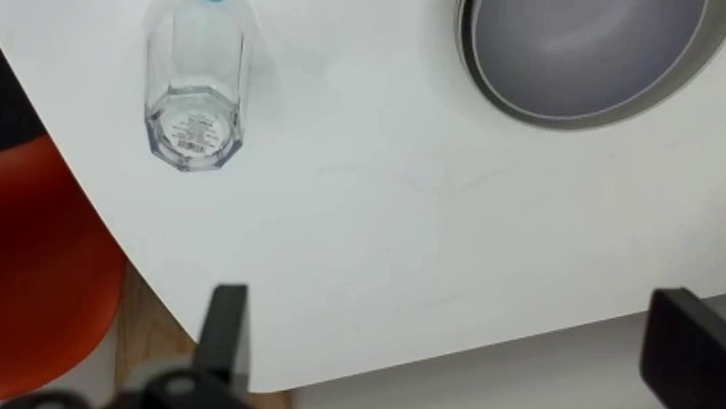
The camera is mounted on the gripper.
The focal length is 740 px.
The estimated depth of the spot at pixel column 672, row 130 from the camera is 0.752 metres.
Relative to the camera, the spot at pixel column 19, row 270 sits at a depth of 0.931 metres.
The camera depth at the bowl located at column 591, row 11 is 0.640 metres.
As far as I can tell, the spot at pixel column 206, row 235 is 0.761 metres from the camera.
Straight-line distance, the bowl located at column 591, row 11 to the spot at pixel column 283, row 81: 0.266 metres.
The estimated depth of the spot at pixel column 200, row 38 from the camera is 0.540 metres.
